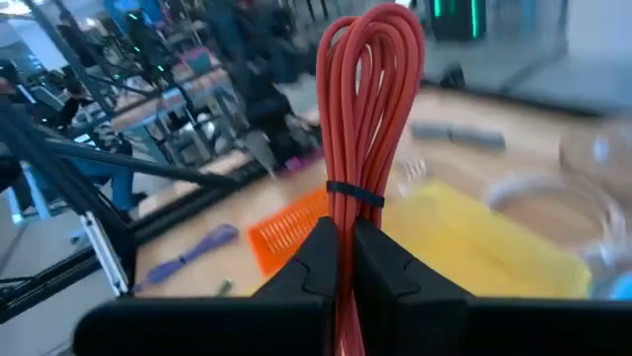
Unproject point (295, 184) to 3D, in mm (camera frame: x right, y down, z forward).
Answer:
(-36, 13, 611)

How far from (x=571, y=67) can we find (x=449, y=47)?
4.139 feet

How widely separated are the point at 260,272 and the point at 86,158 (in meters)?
0.34

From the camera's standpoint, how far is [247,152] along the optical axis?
75.3 centimetres

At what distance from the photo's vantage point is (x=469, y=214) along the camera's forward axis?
1.197 feet

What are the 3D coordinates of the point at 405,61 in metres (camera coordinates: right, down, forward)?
(0.029, -0.037, 0.102)

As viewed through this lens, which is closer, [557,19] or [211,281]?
[211,281]

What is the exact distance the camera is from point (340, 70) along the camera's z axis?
100 mm

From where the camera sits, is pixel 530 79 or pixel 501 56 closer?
pixel 530 79

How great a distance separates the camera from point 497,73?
2.56 metres

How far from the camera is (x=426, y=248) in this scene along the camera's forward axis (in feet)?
1.29

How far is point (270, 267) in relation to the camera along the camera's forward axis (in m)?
0.41

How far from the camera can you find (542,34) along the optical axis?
2.87 metres

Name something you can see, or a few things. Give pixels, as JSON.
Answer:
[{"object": "bundled red cable", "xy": [367, 109]}]

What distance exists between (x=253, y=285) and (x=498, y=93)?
1.843 ft

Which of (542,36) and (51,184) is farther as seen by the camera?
(542,36)

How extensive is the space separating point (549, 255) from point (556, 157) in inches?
8.06

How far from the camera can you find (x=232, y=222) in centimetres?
57.8
